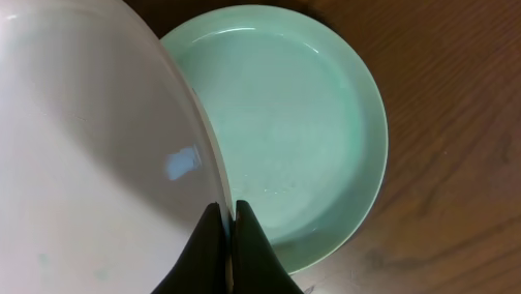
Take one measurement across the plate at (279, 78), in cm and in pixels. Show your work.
Real size ~ 17.4 cm
Edges: (244, 6), (347, 239)
Size in the image = sqrt((347 - 244)**2 + (239 - 6)**2) = 255 px
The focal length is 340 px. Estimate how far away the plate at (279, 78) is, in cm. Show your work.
Distance = focal length * real size / size in the image = 340 * 17.4 / 255 = 23.2 cm
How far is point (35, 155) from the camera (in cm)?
15.3
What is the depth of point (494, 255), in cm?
26.5
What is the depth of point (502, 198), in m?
0.26
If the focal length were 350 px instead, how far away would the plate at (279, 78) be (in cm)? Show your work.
Distance = focal length * real size / size in the image = 350 * 17.4 / 255 = 23.9 cm
